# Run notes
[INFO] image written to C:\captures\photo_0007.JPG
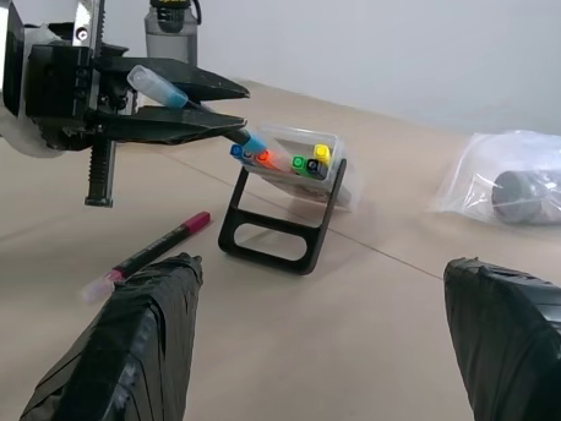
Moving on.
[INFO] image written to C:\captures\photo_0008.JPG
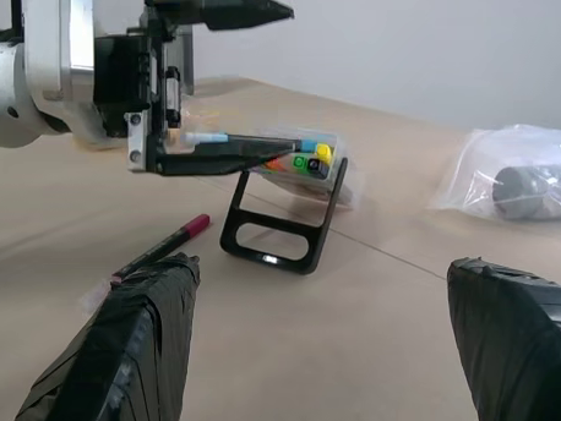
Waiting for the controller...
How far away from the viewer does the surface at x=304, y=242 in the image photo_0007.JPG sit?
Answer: 37.6 cm.
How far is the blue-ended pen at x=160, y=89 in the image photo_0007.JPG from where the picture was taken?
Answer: 24.2 cm.
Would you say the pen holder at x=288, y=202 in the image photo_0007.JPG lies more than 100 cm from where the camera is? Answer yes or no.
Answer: No.
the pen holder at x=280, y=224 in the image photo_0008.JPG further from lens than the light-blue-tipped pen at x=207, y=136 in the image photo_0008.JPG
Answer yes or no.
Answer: Yes.
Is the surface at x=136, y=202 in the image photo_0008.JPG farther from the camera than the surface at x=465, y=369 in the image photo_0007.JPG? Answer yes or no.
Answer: Yes.
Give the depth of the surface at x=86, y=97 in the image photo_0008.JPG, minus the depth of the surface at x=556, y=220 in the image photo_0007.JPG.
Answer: -17.0 cm.
